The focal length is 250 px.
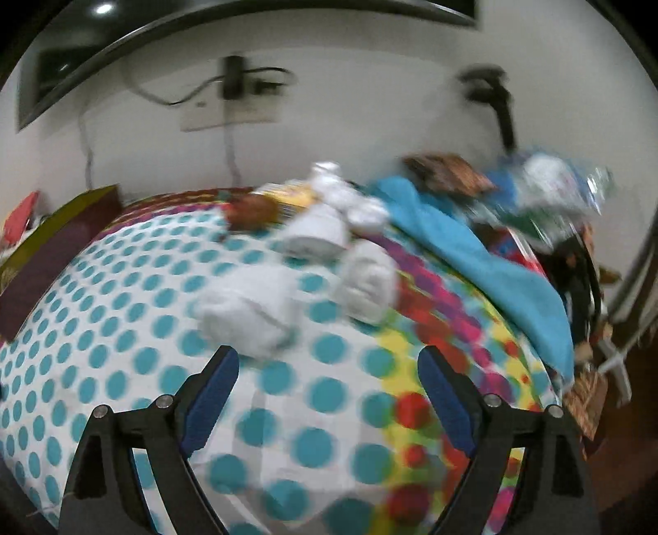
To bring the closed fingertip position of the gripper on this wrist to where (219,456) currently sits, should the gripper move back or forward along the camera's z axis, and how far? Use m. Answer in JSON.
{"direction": "back", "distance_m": 0.025}

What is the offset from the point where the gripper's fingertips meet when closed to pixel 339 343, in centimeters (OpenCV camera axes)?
(0.7, 0.7, 4.2)

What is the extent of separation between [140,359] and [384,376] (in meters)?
0.176

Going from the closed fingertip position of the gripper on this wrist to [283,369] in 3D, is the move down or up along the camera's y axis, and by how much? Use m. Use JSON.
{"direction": "down", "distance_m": 0.021}

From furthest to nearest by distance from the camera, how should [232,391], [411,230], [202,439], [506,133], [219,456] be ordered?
[506,133] → [411,230] → [232,391] → [219,456] → [202,439]

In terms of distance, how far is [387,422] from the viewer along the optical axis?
127 millimetres

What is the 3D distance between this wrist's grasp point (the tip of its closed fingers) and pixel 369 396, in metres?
0.043

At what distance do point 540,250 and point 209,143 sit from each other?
0.502m

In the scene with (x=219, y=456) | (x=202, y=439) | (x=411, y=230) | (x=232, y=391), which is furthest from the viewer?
(x=411, y=230)

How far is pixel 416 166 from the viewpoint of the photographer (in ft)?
1.129

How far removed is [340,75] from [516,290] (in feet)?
1.219

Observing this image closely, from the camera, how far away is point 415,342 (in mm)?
172

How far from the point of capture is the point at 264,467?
4.08 inches

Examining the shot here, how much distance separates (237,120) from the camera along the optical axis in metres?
0.332

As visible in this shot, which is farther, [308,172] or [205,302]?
[308,172]

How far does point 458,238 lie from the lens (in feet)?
0.824

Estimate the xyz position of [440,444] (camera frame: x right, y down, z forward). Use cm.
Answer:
(6.5, 9.5, 11.3)

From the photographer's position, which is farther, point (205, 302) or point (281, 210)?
point (281, 210)

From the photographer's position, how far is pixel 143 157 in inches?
13.84

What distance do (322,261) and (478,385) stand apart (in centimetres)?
17.4

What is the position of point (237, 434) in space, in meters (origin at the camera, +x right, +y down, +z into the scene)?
(-0.051, 0.087, 0.116)

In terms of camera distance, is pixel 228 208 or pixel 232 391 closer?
pixel 232 391

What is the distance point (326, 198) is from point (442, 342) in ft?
0.623

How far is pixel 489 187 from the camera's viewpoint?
28.4cm

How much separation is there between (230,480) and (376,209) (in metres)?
0.271

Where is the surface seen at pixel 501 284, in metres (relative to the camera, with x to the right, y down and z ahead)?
(0.157, 0.005, 0.190)

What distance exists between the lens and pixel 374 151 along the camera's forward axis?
1.238 ft
